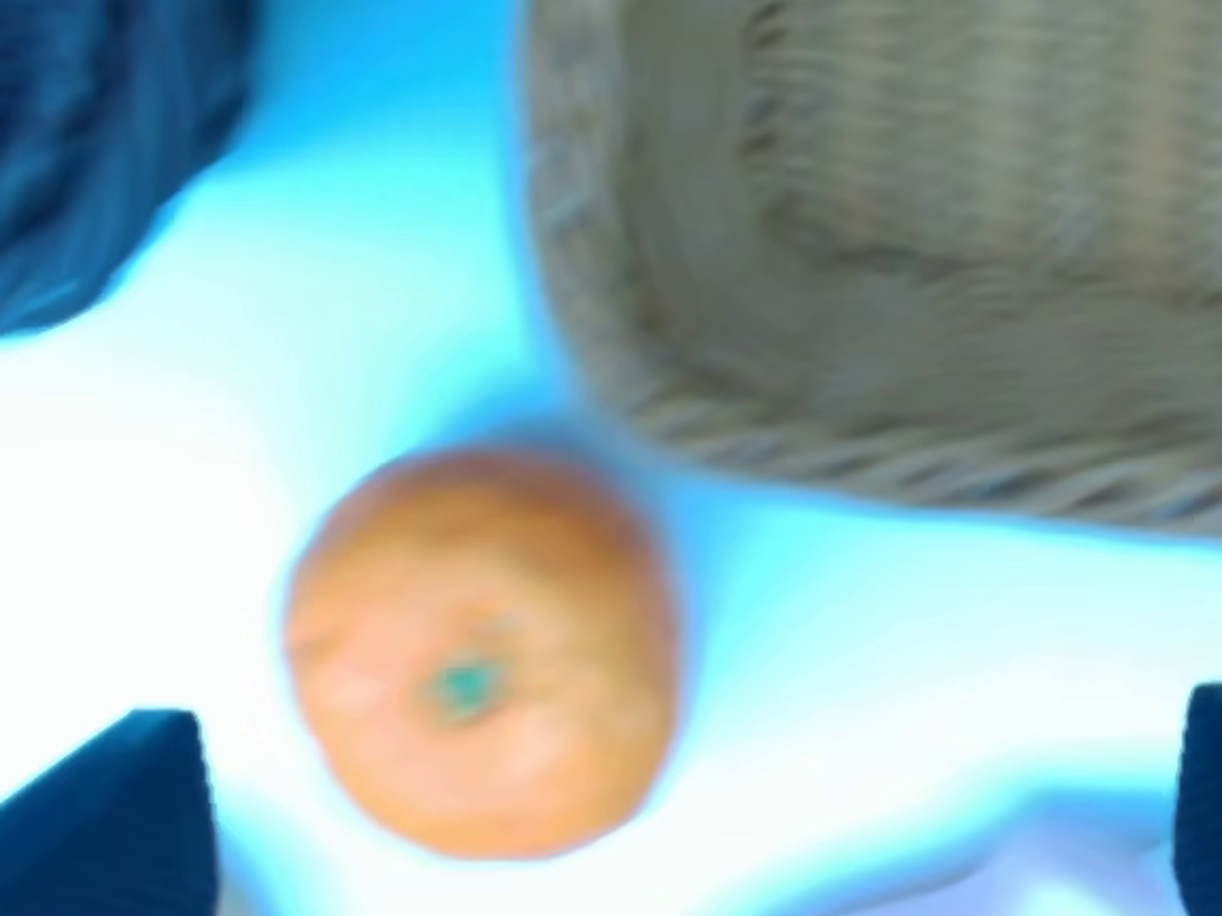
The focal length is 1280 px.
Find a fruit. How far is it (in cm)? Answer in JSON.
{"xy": [483, 640], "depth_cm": 20.2}
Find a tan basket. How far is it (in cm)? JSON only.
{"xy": [921, 211], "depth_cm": 23.1}
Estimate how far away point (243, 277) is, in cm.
25.2
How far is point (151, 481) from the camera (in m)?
0.256
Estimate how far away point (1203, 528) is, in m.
0.180
